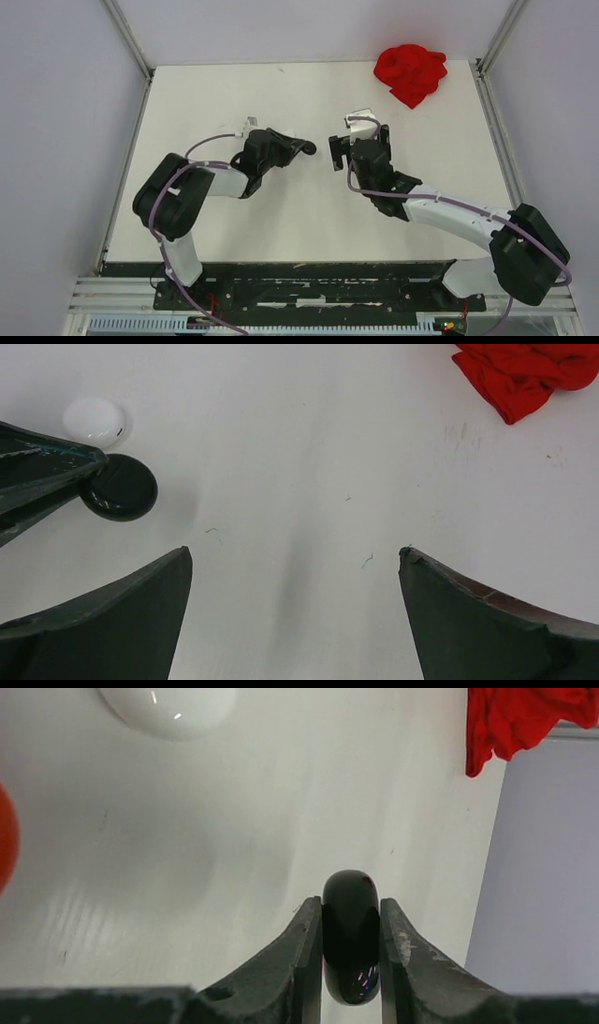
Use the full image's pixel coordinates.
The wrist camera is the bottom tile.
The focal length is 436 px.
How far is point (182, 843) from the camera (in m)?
0.161
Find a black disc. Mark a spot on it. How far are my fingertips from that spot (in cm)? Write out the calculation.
Where the fingertips would meet: at (351, 908), depth ≈ 14.9 cm
Black disc: at (351, 939), depth ≈ 13.9 cm
Forward = object depth - fingertip depth = 13.9 - 14.9 = -1.0 cm
Right of the fingertips ≈ 0.0 cm
Down from the fingertips ≈ 0.9 cm
Total distance = √(forward² + right² + down²) = √((-1.0)² + 0.0² + 0.9²) = 1.3 cm
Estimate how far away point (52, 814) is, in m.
0.120
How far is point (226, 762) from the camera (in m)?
0.174
